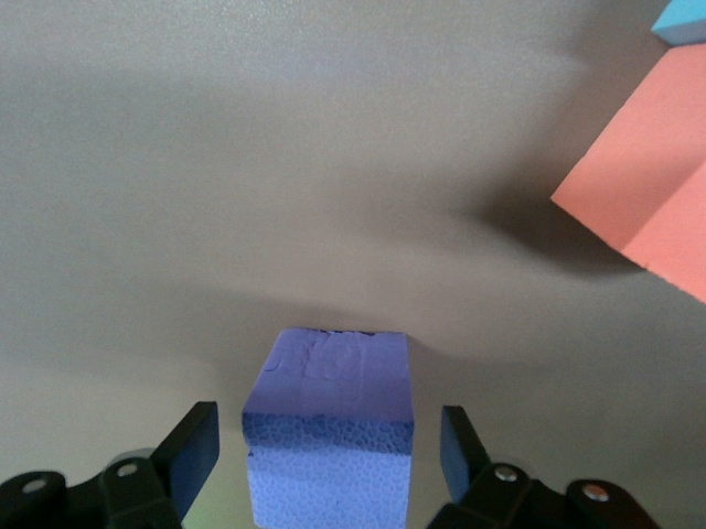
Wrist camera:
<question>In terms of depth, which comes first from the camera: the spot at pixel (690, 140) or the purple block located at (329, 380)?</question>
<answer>Comparing the spot at pixel (690, 140) and the purple block located at (329, 380), the smaller distance from the camera belongs to the spot at pixel (690, 140).</answer>
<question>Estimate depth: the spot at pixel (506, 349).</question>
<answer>Measured from the camera, the spot at pixel (506, 349) is 19.8 centimetres away.</answer>
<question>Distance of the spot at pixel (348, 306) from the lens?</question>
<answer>The spot at pixel (348, 306) appears at a camera distance of 19.5 centimetres.</answer>
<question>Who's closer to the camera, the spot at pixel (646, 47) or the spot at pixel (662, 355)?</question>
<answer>In the depth comparison of the spot at pixel (646, 47) and the spot at pixel (662, 355), the closer one is the spot at pixel (646, 47).</answer>
